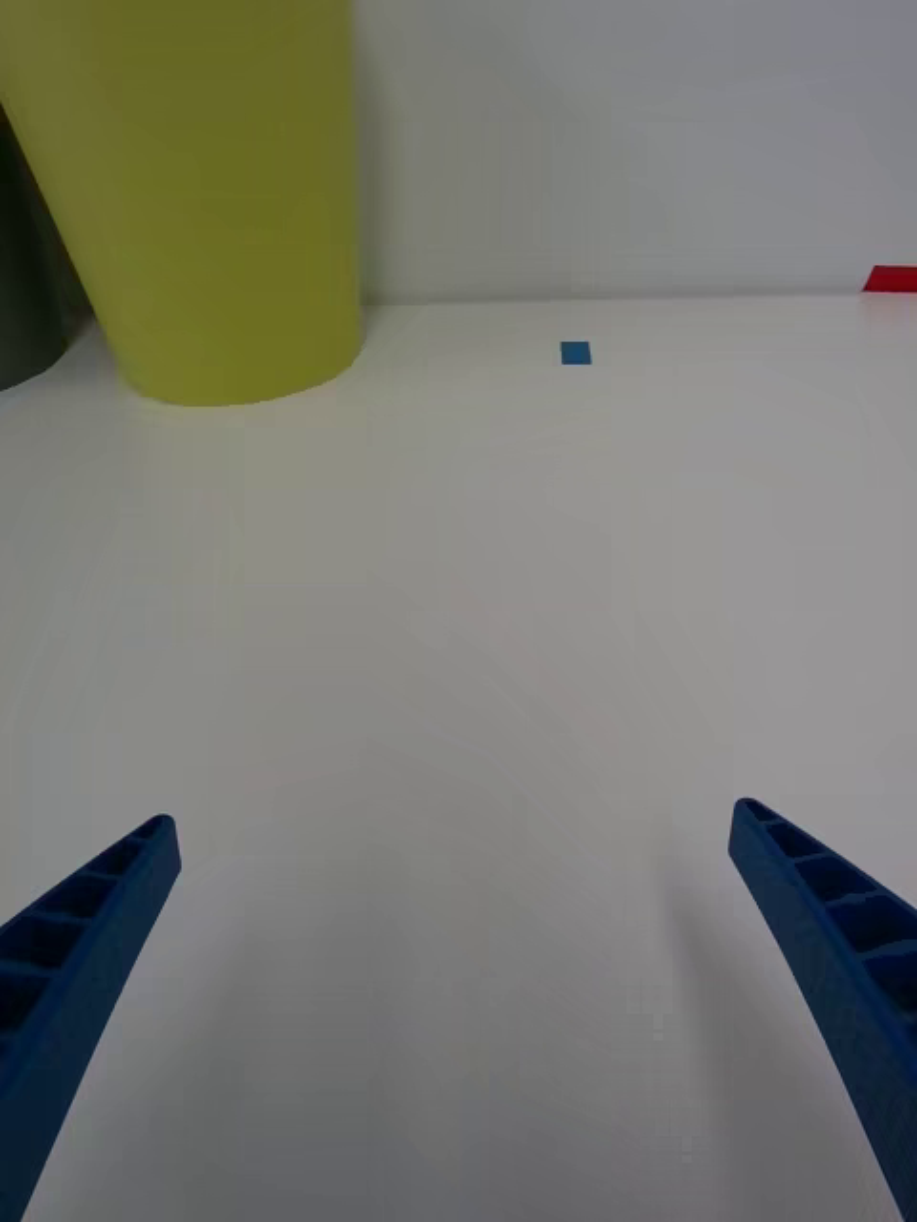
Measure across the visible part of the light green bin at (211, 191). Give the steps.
Real span: about 16.7 cm
Edges: (45, 205), (357, 196)
Span in the image = sqrt((357 - 45)^2 + (205 - 196)^2) = 312 px
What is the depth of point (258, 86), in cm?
34.6
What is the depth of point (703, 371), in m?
0.459
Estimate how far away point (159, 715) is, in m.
0.255
